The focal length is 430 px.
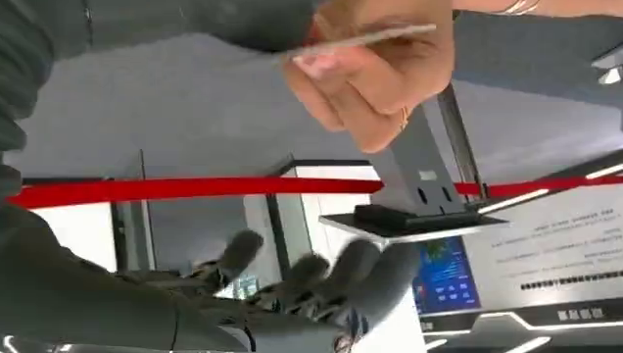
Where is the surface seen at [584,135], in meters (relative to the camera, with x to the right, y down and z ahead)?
(3.094, -0.458, 4.807)

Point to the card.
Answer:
(355,39)

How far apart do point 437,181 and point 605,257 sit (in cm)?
649.5

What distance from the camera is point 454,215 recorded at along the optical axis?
117.2 cm

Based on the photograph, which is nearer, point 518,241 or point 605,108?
point 605,108

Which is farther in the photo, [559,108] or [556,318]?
[556,318]

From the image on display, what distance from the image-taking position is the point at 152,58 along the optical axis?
1.865m

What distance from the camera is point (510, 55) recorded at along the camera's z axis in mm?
2530

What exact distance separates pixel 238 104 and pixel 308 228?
138.5 cm

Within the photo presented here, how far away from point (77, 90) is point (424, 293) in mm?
7739

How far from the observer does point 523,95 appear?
3211 mm

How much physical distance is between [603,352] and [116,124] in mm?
7058

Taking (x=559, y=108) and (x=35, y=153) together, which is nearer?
(x=35, y=153)

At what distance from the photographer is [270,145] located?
10.195 feet

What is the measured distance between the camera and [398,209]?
46.75 inches

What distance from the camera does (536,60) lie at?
2.661 m

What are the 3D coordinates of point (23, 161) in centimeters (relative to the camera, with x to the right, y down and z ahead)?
(-175.3, -9.1, 256.8)

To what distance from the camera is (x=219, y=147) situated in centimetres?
294.1
